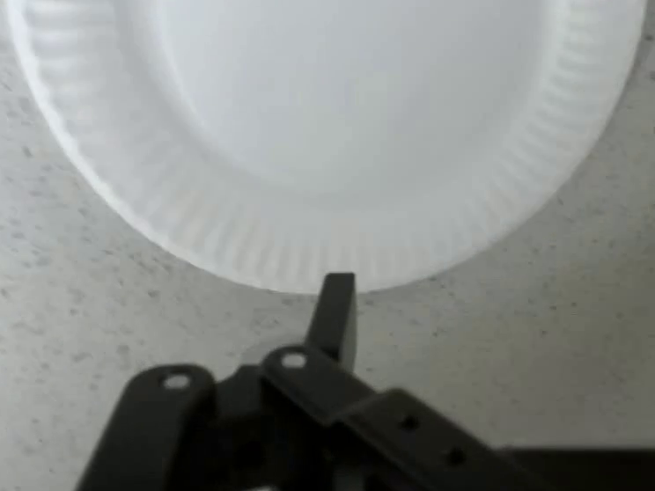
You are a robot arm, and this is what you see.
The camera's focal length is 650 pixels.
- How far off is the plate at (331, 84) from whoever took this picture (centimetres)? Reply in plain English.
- Maybe 25.1 centimeters.
